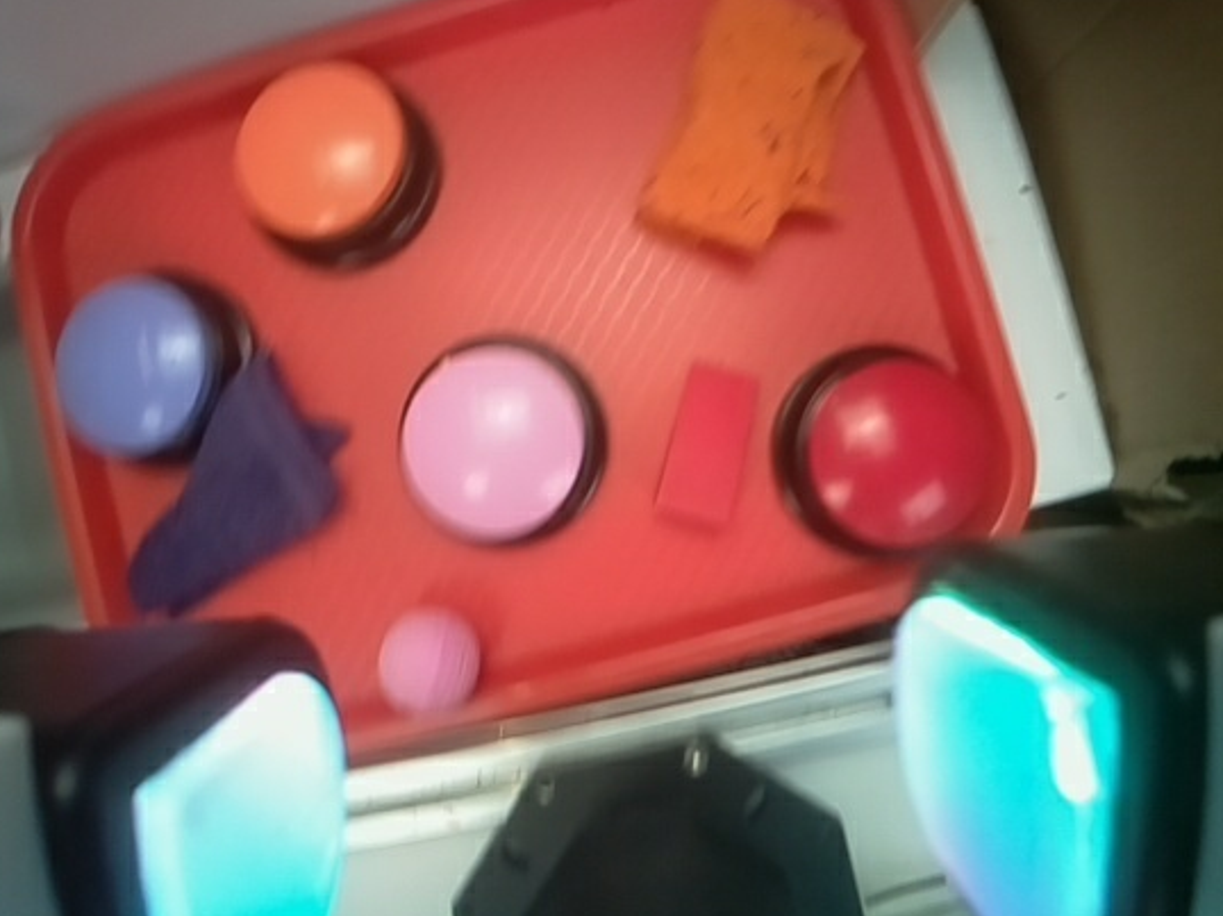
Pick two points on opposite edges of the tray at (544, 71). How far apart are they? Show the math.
Physical span ≈ 30.8 cm
Edges: (411, 3), (606, 694)
Span in pixels = √((606 - 411)² + (694 - 3)²) = 718 px
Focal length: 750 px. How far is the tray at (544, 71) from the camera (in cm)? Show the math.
Depth = focal length × physical span / span in pixels = 750 × 30.8 / 718 = 32.2 cm
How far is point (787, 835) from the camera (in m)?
0.274
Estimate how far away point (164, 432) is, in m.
0.303
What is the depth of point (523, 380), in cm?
29.2
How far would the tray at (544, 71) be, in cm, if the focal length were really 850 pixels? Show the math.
Depth = focal length × physical span / span in pixels = 850 × 30.8 / 718 = 36.5 cm
